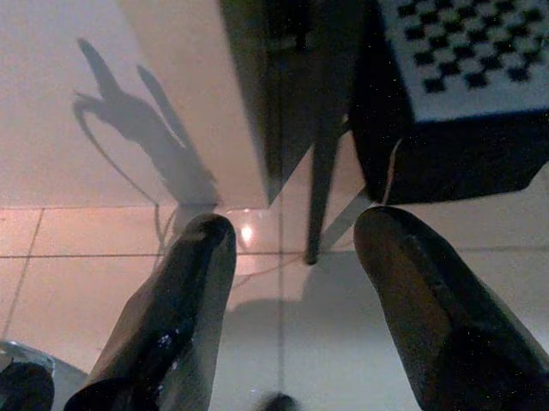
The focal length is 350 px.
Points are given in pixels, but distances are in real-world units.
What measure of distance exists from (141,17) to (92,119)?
224mm

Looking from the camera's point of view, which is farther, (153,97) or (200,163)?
(200,163)

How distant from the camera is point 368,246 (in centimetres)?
9.7

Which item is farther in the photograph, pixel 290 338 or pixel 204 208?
pixel 204 208

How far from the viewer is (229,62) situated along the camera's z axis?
409 mm

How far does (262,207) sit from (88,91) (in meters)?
0.432

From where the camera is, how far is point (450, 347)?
6.0 centimetres

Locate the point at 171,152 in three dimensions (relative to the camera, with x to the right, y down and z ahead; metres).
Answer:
(-0.176, -0.083, 0.597)

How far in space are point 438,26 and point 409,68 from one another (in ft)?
0.280

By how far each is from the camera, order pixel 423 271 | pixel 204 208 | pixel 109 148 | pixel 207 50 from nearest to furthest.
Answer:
pixel 423 271, pixel 207 50, pixel 109 148, pixel 204 208

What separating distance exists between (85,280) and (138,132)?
40.6cm

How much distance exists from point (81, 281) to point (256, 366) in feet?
1.399

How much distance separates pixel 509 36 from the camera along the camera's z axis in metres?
0.544

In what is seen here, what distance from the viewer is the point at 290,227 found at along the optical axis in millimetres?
771

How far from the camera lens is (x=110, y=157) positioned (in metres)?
0.624

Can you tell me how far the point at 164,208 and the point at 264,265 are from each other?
273 millimetres

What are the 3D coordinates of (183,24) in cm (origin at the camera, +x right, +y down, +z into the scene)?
(-9.6, -18.6, 36.3)

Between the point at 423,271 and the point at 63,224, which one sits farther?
the point at 63,224

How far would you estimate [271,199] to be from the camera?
79.3cm

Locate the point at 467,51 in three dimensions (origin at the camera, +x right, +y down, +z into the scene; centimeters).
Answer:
(30.7, -23.7, 54.8)

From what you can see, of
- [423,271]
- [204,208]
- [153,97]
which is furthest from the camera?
[204,208]

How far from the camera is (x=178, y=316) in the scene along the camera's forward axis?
60 mm

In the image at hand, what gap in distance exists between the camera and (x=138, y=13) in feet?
1.168
